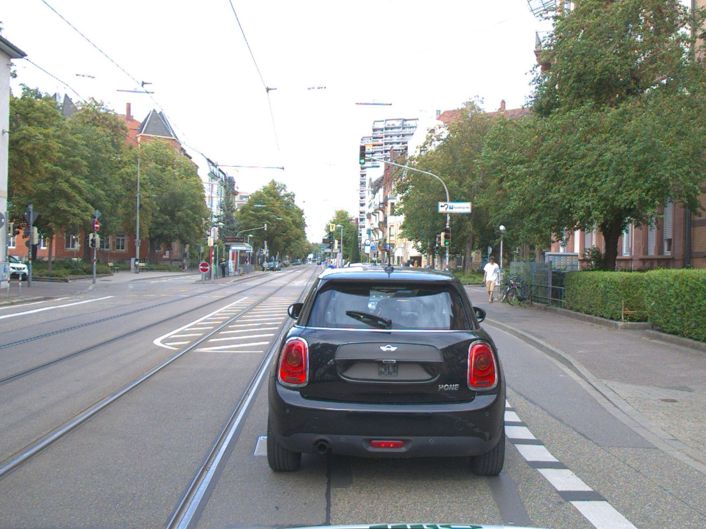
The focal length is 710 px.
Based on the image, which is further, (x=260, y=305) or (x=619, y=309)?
(x=260, y=305)

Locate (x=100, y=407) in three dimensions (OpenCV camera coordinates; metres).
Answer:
(-2.52, 1.37, 7.27)

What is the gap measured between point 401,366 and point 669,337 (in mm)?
10085

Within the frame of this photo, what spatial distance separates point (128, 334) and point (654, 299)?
10.5m

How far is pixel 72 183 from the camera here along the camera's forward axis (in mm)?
52153

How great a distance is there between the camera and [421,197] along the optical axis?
51525 mm

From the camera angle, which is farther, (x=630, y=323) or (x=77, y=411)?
(x=630, y=323)

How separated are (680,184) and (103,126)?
66.5 meters

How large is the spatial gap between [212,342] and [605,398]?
24.8 feet

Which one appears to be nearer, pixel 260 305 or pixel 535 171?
pixel 535 171

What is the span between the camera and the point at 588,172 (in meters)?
16.7

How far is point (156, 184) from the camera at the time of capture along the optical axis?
79414mm

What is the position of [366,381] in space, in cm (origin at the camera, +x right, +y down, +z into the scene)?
(8, 72, 459)

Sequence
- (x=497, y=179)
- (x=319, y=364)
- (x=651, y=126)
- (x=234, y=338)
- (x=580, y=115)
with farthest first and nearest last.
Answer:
(x=497, y=179) → (x=580, y=115) → (x=651, y=126) → (x=234, y=338) → (x=319, y=364)

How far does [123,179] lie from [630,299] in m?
63.3

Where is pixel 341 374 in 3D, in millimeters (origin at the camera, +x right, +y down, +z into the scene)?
(-67, 646, 4389)

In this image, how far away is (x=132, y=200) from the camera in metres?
71.4

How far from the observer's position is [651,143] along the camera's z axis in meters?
15.2

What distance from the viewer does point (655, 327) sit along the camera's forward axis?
45.4ft

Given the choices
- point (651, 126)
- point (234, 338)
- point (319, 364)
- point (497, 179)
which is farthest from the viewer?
point (497, 179)

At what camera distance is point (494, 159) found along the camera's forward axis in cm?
2128

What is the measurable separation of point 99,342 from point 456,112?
4611cm

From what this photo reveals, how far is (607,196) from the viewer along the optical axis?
16.7 meters
